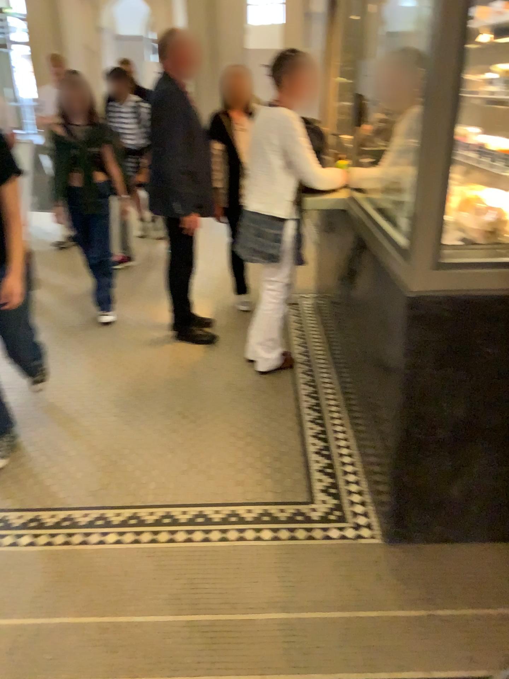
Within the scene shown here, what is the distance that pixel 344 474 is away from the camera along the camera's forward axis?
233 centimetres

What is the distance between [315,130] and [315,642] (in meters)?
2.25

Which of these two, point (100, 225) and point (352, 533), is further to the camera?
point (100, 225)

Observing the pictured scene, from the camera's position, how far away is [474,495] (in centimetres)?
193

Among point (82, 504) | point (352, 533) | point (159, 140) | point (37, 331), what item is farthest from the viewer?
point (159, 140)

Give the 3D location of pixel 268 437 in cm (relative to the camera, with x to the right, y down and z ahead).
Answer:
(6, 47, 262)

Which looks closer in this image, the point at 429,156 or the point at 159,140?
the point at 429,156

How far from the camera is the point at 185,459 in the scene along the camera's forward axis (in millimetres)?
2479

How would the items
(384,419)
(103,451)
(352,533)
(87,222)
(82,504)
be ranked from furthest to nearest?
(87,222) → (103,451) → (82,504) → (352,533) → (384,419)

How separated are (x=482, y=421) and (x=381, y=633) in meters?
0.72

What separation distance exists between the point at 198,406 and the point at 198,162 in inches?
54.1

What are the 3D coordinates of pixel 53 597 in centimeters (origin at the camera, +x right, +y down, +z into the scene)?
(-65, 83, 181)

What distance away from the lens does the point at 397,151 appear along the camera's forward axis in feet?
8.71

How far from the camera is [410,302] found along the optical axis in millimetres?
1641

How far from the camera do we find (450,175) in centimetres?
196

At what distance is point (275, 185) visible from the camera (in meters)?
2.69

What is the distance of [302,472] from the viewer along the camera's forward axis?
2.37 m

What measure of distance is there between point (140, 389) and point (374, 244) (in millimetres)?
1617

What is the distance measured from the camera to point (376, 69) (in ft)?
8.22

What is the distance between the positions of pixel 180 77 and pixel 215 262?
5.86 ft

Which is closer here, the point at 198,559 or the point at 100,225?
the point at 198,559

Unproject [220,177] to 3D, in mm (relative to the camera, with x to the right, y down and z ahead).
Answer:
(-231, -1037, 3652)

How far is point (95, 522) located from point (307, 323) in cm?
209
